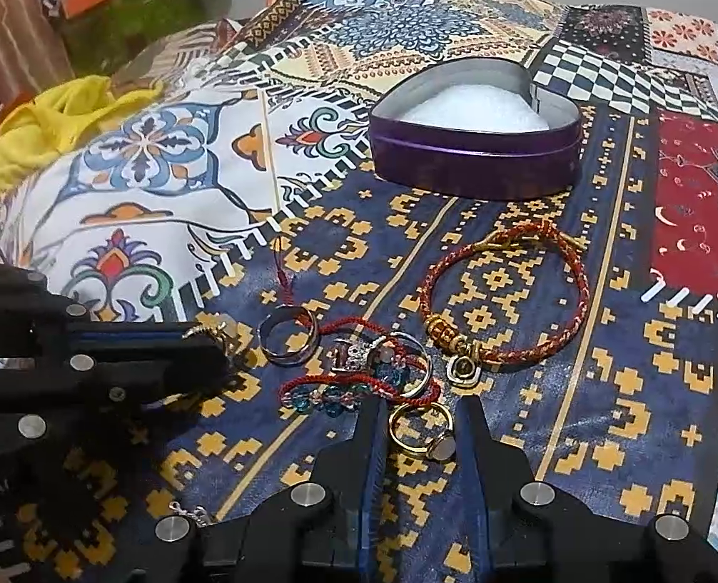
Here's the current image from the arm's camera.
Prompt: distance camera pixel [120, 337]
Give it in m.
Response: Looks like 0.117 m.

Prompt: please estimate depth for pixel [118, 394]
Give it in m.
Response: I'd estimate 0.105 m.

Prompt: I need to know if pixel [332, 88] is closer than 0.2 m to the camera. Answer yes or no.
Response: No.

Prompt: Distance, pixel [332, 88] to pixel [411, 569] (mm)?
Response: Approximately 269 mm.

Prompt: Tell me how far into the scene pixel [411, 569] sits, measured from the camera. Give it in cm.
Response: 9.2 cm.

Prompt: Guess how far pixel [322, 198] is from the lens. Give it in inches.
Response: That's 8.1 in.

